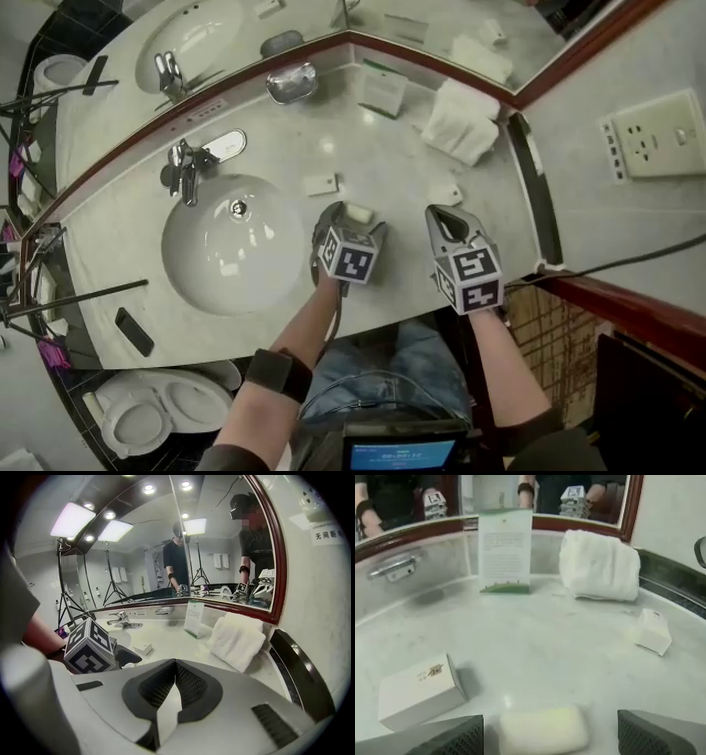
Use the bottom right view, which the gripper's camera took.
Q: Please compute the straight-line distance between the marble counter at pixel (534, 636) and point (682, 637).
A: 242 mm
Q: Can you tell how far the marble counter at pixel (534, 636) is from the camera?
A: 176 mm
Q: Depth reading at point (454, 646)?
A: 163 mm
Q: Give me the depth of point (511, 682).
A: 123 mm
Q: Please tell me the depth of point (682, 637) as seen from the camera.
A: 170 mm
